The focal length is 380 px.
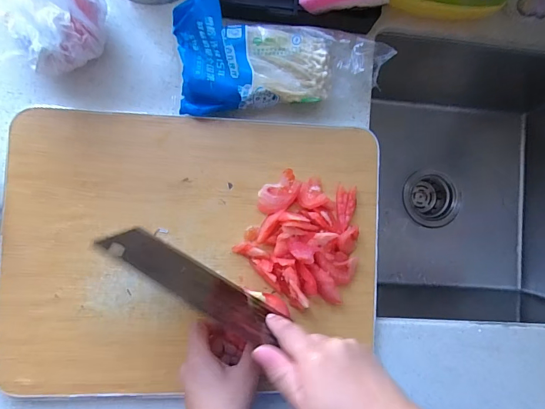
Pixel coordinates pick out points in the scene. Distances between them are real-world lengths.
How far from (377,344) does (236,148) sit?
0.27m

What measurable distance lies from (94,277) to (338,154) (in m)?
0.29

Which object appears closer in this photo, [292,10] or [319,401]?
[319,401]

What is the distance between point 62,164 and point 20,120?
2.43 inches

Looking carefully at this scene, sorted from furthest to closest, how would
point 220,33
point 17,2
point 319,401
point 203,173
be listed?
point 203,173 > point 220,33 > point 17,2 > point 319,401

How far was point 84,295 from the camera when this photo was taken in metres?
0.41

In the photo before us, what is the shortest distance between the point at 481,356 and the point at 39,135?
1.826 feet

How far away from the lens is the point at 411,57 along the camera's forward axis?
2.273 ft

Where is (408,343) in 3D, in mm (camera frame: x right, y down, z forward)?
(162, 165, 437)

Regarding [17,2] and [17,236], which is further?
[17,236]

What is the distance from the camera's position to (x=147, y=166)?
16.35 inches

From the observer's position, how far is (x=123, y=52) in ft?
1.44

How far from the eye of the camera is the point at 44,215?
0.41 meters

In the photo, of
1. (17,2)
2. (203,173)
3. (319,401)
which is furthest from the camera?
(203,173)

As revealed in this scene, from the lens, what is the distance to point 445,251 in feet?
2.18

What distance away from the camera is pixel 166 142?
418mm

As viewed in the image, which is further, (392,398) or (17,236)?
(17,236)

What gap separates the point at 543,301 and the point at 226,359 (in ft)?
1.84

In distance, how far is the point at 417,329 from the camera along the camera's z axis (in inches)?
17.27

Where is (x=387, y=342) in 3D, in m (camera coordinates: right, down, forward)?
(0.134, 0.160, 0.431)

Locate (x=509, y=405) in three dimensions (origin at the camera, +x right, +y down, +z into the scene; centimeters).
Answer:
(29.0, 24.5, 44.3)

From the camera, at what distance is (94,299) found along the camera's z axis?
16.12 inches

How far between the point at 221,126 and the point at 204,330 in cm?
21.5
